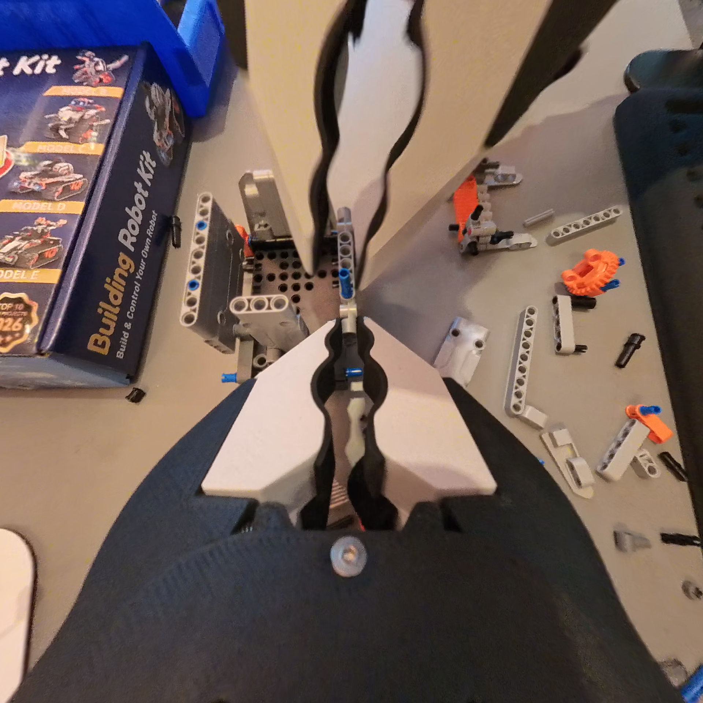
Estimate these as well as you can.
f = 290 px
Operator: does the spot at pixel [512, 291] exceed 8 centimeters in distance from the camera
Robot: Yes.
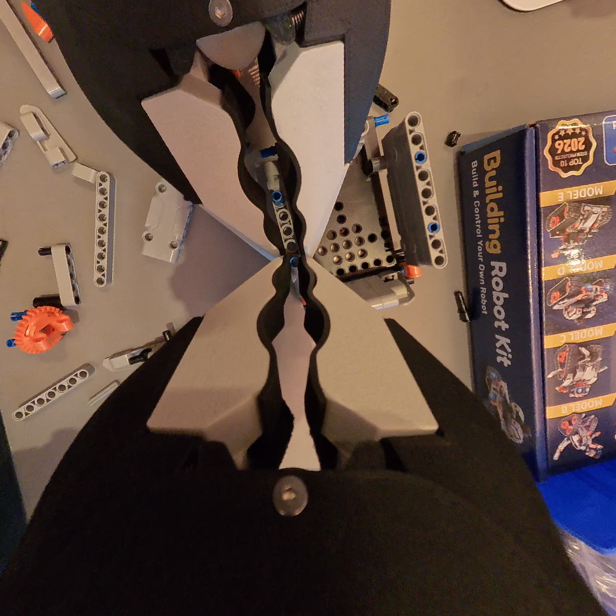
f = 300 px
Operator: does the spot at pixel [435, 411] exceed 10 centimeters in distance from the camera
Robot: No.
